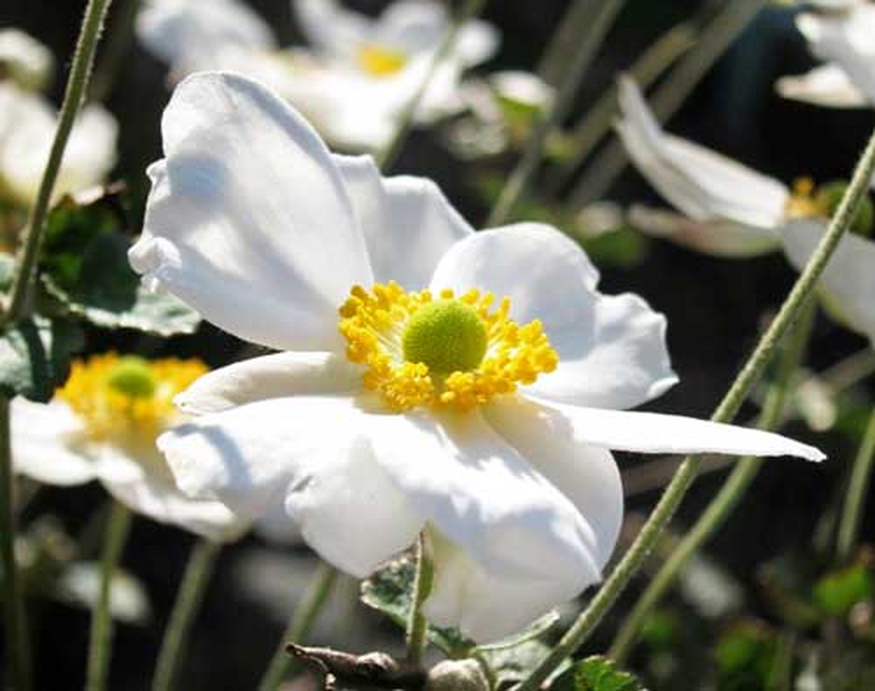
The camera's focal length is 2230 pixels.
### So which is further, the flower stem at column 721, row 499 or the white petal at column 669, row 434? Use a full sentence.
Between the flower stem at column 721, row 499 and the white petal at column 669, row 434, the one lying at greater depth is the flower stem.

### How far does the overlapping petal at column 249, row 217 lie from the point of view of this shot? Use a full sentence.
From the look of it, the overlapping petal at column 249, row 217 is 0.23 metres from the camera.

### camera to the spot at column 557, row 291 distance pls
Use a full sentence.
The spot at column 557, row 291 appears at a camera distance of 0.25 metres.

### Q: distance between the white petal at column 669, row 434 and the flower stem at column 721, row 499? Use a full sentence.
Between the white petal at column 669, row 434 and the flower stem at column 721, row 499, the distance is 0.07 metres.

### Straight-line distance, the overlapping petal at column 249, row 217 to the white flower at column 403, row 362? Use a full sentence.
The white flower at column 403, row 362 lies at a distance from the overlapping petal at column 249, row 217 of about 0.02 metres.

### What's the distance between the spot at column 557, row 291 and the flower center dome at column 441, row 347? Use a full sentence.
As the crow flies, the spot at column 557, row 291 to the flower center dome at column 441, row 347 is 0.02 metres.

